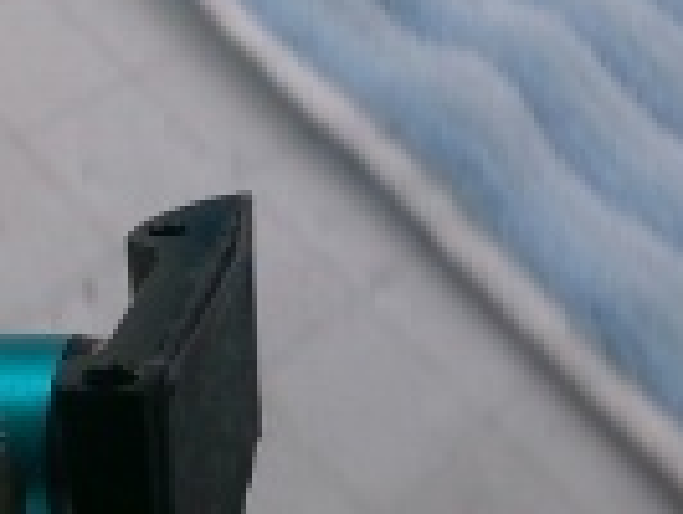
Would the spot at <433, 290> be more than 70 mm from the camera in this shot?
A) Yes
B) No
A
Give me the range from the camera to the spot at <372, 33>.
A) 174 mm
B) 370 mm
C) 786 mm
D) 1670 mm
A
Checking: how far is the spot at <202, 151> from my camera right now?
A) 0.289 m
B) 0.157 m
B
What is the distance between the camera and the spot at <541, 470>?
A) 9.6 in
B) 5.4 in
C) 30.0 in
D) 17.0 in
B
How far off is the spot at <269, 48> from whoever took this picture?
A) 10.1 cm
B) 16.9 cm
B
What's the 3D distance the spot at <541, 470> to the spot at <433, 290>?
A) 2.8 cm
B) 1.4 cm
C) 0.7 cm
A
